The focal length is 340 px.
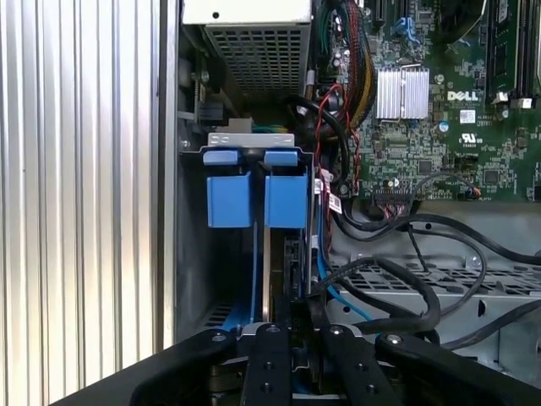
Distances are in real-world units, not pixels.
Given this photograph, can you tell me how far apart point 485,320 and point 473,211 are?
0.403 ft

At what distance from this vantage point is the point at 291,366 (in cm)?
8.6

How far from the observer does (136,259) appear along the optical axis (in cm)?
34.0

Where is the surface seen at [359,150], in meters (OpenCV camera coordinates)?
(0.080, -0.051, 0.299)

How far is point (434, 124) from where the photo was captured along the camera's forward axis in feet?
0.971

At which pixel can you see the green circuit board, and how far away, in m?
(472,128), 0.295 m

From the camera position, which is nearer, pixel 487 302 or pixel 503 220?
pixel 487 302

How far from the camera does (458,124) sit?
0.295 meters

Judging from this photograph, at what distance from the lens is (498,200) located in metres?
0.297

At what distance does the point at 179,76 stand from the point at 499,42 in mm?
275

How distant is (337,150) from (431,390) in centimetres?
19.8

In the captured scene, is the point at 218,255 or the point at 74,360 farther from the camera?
the point at 74,360

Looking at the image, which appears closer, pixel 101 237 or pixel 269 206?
pixel 269 206

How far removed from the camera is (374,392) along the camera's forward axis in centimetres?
7.5

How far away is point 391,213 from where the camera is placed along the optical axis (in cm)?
29.7

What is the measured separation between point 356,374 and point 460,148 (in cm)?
27.8

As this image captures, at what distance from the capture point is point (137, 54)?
1.099 feet

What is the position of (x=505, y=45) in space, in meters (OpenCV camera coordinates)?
(0.196, -0.135, 0.275)
